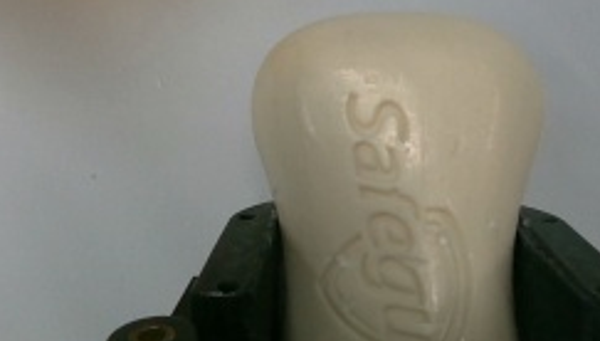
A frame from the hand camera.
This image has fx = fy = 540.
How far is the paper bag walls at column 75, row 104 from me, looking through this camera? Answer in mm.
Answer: I don't see any paper bag walls in this image.
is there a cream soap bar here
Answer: Yes.
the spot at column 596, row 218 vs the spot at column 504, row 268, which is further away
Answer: The spot at column 596, row 218.
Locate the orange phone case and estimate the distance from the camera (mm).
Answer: I can't answer that: there isn't an orange phone case in the photo.
